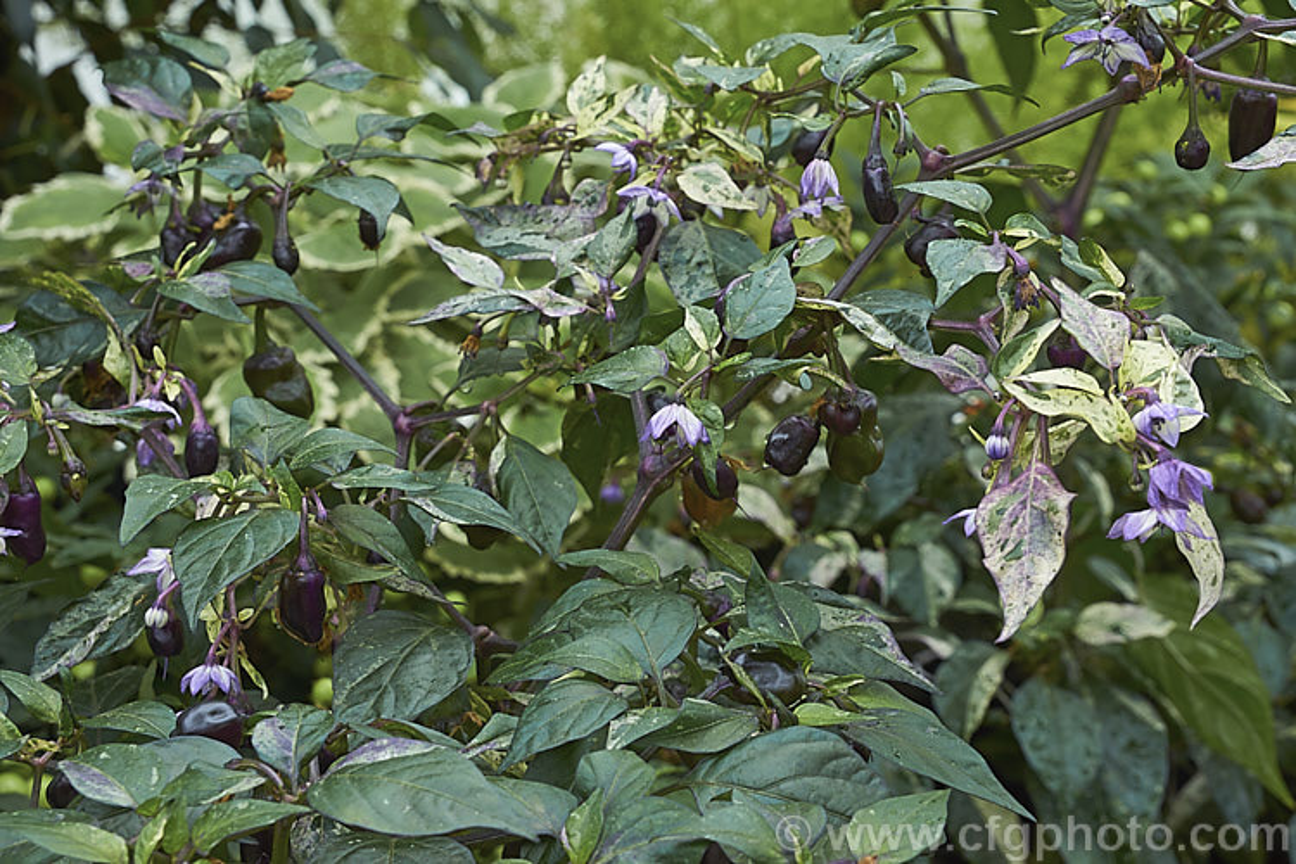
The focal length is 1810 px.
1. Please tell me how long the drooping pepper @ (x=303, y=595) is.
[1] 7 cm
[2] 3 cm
2
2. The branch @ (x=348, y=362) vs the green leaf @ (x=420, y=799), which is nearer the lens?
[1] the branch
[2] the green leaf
2
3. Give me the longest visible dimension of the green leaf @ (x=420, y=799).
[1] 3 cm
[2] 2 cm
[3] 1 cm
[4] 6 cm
4
